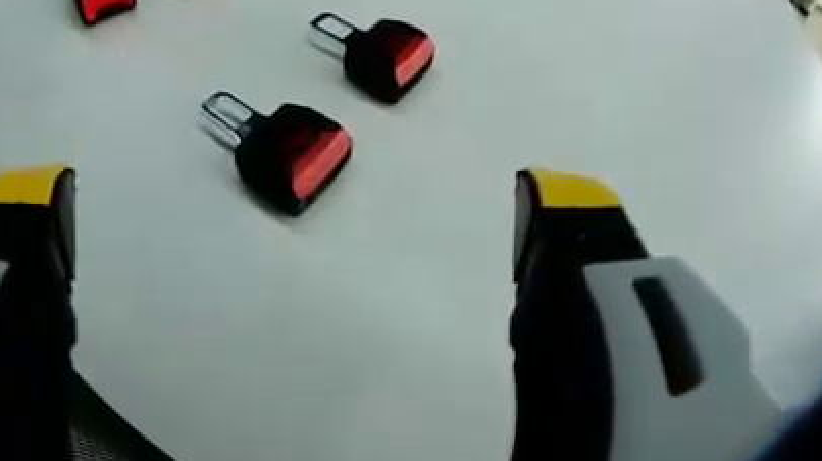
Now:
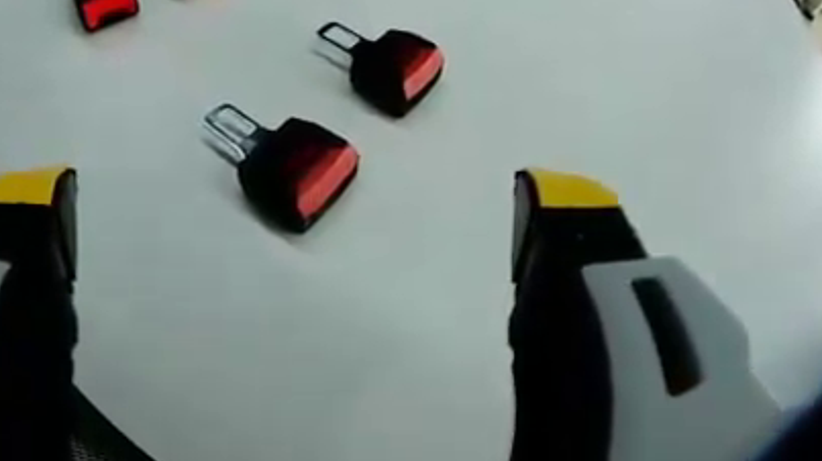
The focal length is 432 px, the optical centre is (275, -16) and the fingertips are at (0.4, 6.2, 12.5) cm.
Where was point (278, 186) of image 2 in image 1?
[274, 170]
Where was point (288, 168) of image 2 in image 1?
[283, 152]
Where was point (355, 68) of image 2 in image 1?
[349, 57]
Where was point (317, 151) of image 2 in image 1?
[311, 135]
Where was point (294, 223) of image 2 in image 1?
[289, 205]
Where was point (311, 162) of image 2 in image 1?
[305, 146]
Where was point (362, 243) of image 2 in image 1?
[357, 227]
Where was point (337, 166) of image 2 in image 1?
[330, 149]
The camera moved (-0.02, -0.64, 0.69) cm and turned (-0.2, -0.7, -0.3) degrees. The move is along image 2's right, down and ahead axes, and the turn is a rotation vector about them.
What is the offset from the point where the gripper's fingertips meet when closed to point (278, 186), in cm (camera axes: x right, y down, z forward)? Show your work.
Match in image 1: (274, 170)
Lens distortion: too large to triangulate
Depth ≈ 18.8 cm
Right of the camera ≈ 0.2 cm
Down from the camera ≈ 9.6 cm
Offset = (right, down, depth) − fingertips = (0.2, 9.6, 18.8) − (0.4, 6.2, 12.5) = (-0.2, 3.4, 6.3) cm
Is that point where the fingertips would close? no
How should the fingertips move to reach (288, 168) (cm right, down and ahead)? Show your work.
Match in image 1: (283, 152)
Lens distortion: too large to triangulate
Depth ≈ 19.3 cm
Right of the camera ≈ 0.6 cm
Down from the camera ≈ 8.8 cm
Offset = (right, down, depth) − fingertips = (0.6, 8.8, 19.3) − (0.4, 6.2, 12.5) = (0.2, 2.6, 6.8) cm
Is that point where the fingertips would close? no
